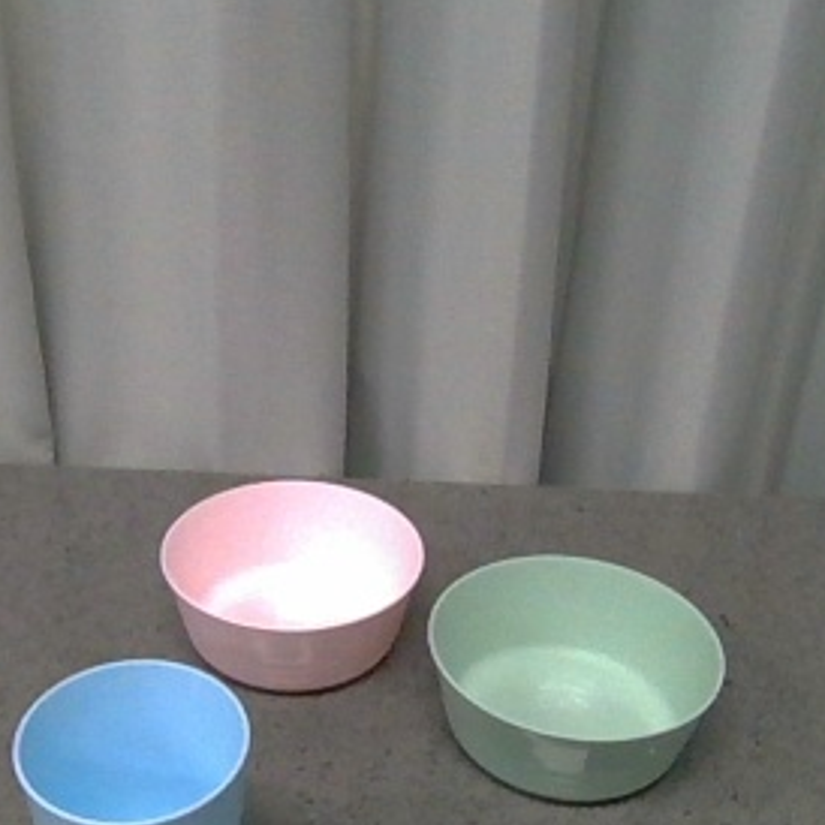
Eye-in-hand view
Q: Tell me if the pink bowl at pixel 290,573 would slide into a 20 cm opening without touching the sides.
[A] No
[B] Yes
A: B
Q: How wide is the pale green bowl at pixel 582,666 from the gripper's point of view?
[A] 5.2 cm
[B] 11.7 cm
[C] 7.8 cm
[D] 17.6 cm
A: B
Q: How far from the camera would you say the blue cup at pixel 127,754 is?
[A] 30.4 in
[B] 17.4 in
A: B
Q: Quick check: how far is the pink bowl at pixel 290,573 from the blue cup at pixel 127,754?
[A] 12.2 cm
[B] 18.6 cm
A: B
